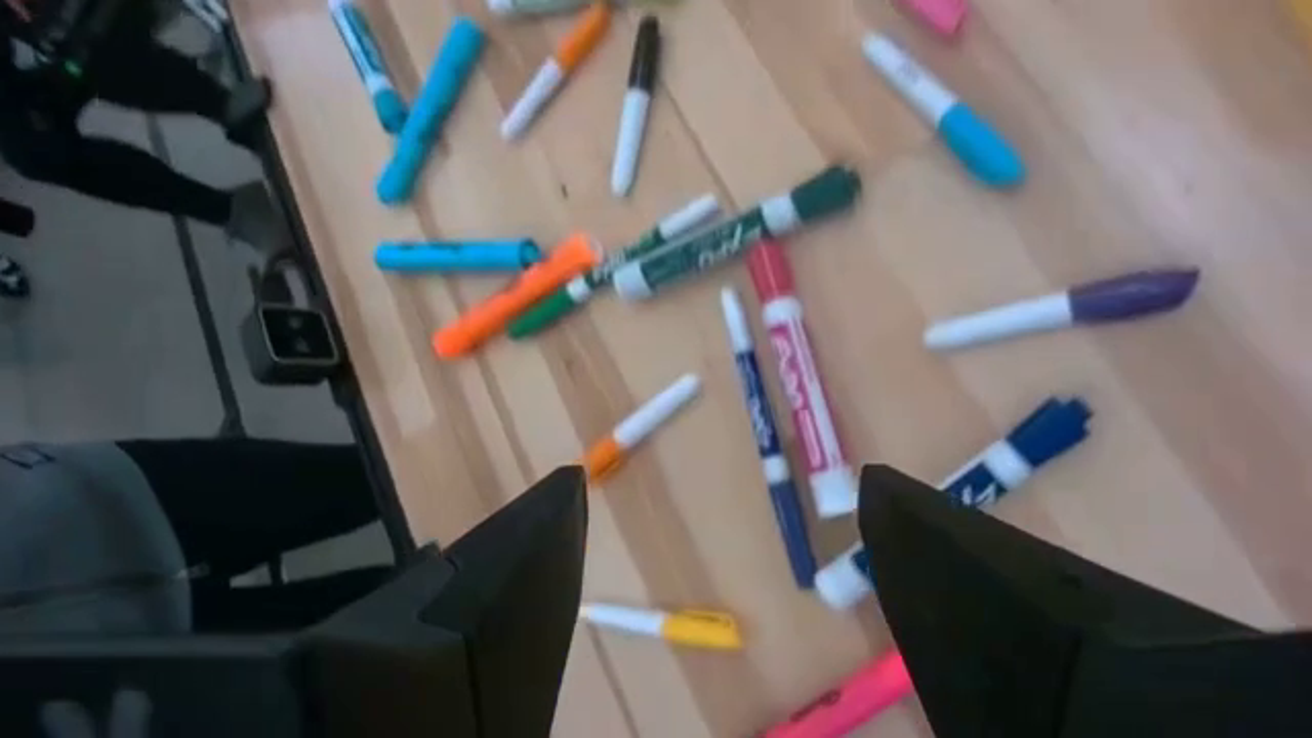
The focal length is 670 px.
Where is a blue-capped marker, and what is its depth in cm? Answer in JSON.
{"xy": [968, 134], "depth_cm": 25.2}
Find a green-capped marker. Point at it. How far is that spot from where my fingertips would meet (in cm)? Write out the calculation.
Where the fingertips would meet: pixel (722, 487), depth ≈ 10.9 cm
Green-capped marker: pixel (823, 195), depth ≈ 27.6 cm
Ahead = object depth - fingertip depth = 27.6 - 10.9 = 16.7 cm
Right of the fingertips ≈ 5.8 cm
Down from the fingertips ≈ -9.2 cm
Straight-line distance = √(ahead² + right² + down²) = √(16.7² + 5.8² + (-9.2)²) = 19.9 cm
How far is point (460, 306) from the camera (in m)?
0.396
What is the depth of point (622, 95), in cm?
34.4
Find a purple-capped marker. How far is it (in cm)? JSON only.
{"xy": [1140, 294], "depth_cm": 22.5}
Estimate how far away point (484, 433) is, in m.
0.382
